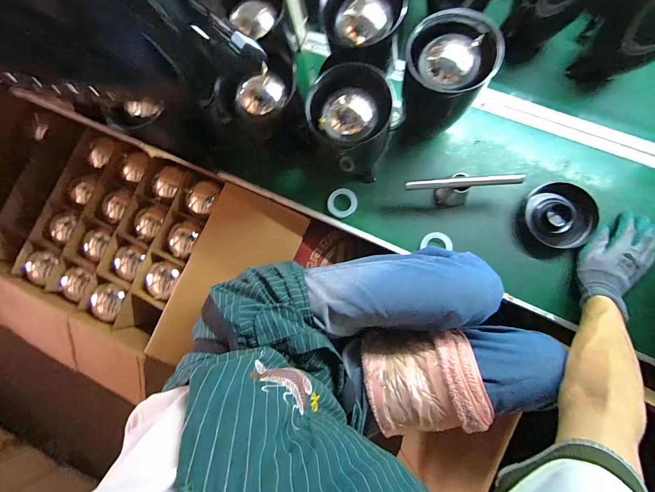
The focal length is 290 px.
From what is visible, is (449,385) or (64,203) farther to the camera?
(64,203)

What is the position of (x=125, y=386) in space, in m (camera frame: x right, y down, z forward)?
(-0.522, 0.363, 0.748)

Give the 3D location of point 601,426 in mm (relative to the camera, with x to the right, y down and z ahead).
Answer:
(292, 192, 308)

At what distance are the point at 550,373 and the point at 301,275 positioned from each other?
0.387 m

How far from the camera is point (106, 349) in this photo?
28.44 inches

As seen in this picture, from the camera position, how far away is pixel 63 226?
29.97 inches

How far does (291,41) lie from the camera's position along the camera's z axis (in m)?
0.536

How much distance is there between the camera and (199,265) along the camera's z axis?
26.11 inches

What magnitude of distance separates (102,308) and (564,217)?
1.023 m

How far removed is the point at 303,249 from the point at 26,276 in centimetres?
72.1

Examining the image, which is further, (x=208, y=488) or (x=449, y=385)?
(x=449, y=385)

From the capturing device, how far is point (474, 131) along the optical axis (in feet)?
2.010

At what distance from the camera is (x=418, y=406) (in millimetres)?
439

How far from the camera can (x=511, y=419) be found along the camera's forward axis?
494mm

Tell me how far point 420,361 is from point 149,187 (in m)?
0.731

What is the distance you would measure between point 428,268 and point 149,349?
2.041ft

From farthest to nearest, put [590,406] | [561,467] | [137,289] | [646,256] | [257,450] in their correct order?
[137,289] > [646,256] > [590,406] > [561,467] > [257,450]

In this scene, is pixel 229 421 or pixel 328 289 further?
pixel 328 289

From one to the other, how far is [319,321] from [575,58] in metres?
0.733

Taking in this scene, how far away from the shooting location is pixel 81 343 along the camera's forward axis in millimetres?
736

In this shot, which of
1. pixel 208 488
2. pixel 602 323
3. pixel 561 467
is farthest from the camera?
pixel 602 323

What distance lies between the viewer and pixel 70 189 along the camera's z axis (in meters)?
0.769

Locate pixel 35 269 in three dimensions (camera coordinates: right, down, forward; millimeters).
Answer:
(-747, 60, 739)
